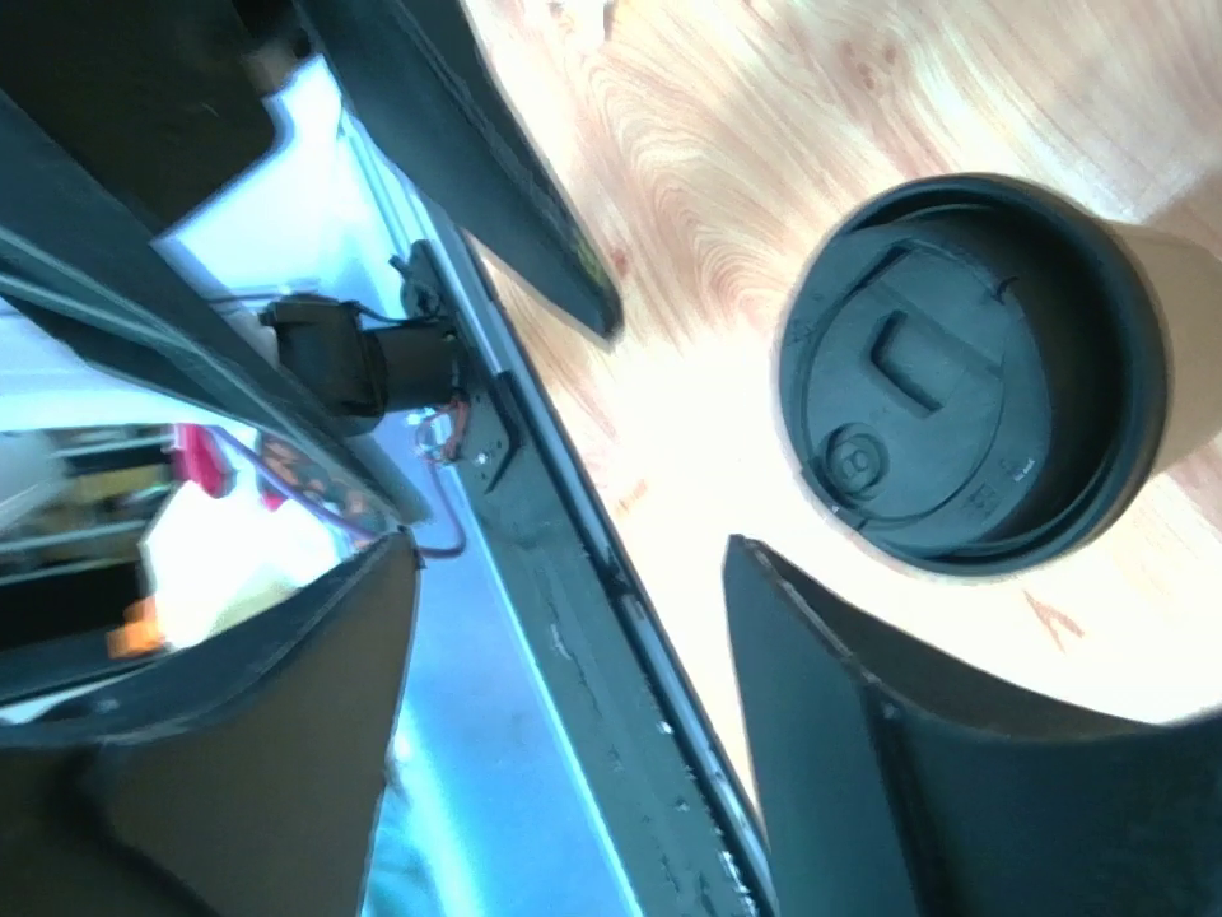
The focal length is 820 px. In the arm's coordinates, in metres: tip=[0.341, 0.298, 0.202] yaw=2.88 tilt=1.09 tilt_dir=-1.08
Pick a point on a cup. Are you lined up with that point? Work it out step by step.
Cup: pixel (1026, 339)
Going straight down, the gripper lands at: (835, 489)
Gap right in the image ≈ 0.045 m
Gap up in the image ≈ 0.037 m
Image right, in the arm's axes = (cos(yaw), sin(yaw)) = (cos(2.88), sin(2.88)) = (-0.966, 0.259)
Image up, in the arm's axes = (-sin(yaw), cos(yaw)) = (-0.259, -0.966)
Move = gap right × image right + gap up × image up = 0.045 × (-0.966, 0.259) + 0.037 × (-0.259, -0.966) = (-0.053, -0.024) m
New position = tip + move = (0.341, 0.298) + (-0.053, -0.024) = (0.288, 0.274) m
Distance to move = √((-0.053)² + (-0.024)²) = 0.058 m
Lined up (within 0.02 m)? 0.058 ≥ 0.02, so no
